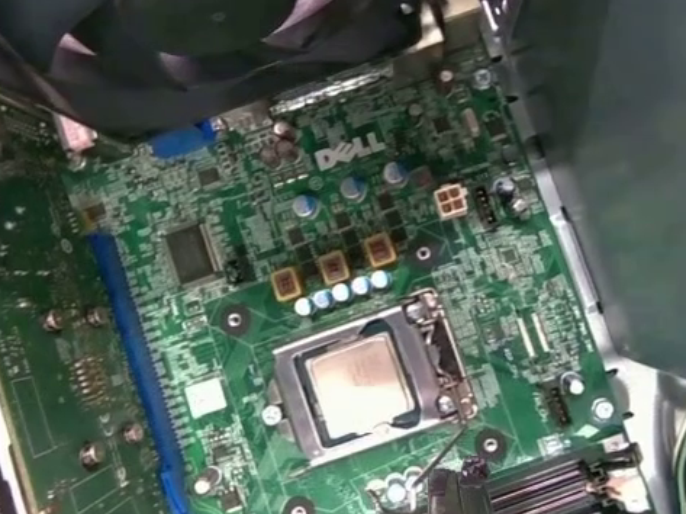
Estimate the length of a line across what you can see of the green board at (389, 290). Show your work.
Physical size ≈ 15.8 cm
Endpoints: (158, 371), (554, 233)
Size in pixels = sqrt((554 - 158)^2 + (371 - 233)^2) = 419 px
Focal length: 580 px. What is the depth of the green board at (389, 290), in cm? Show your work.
Depth = focal length * physical size / size in pixels = 580 * 15.8 / 419 = 21.9 cm
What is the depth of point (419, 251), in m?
0.216
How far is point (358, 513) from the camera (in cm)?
21.1
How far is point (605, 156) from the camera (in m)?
0.167
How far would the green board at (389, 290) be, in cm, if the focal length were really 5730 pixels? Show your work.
Depth = focal length * physical size / size in pixels = 5730 * 15.8 / 419 = 216.1 cm
